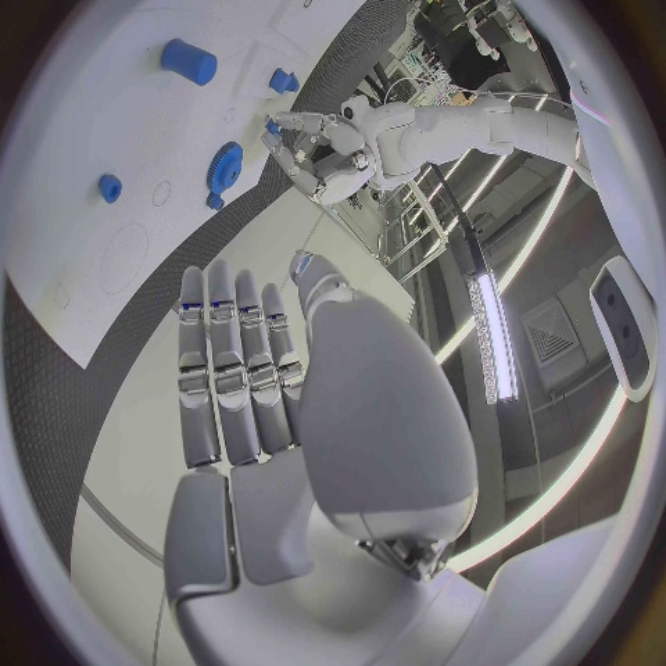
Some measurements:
Question: In this photo, does point <268, 181> lie less than 0.6m from the point the shot was taken from?
A: No
B: Yes
Answer: B: Yes

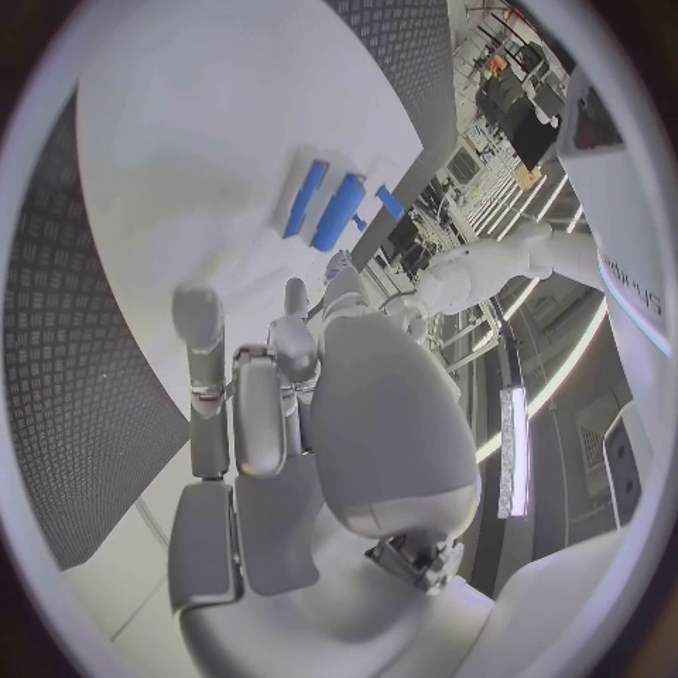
Question: In this photo, does point <280, 250> lie less than 0.07m from the point the shot was taken from?
A: No
B: Yes
Answer: A: No

